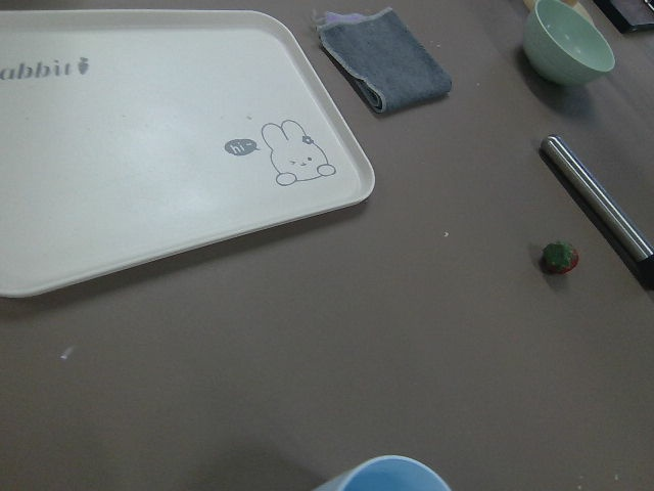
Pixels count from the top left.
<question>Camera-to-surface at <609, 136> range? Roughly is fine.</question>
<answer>66 cm</answer>
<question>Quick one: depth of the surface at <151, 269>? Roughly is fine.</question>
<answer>32 cm</answer>
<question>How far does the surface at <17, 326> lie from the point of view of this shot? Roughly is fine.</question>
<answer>28 cm</answer>
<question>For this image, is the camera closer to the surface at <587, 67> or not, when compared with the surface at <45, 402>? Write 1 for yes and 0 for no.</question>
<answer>0</answer>
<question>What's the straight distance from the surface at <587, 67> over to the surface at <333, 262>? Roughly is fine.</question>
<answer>45 cm</answer>
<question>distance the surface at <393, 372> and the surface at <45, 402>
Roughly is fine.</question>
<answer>23 cm</answer>
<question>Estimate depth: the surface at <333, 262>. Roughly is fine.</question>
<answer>39 cm</answer>
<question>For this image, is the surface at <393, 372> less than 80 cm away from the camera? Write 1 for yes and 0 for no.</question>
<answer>1</answer>
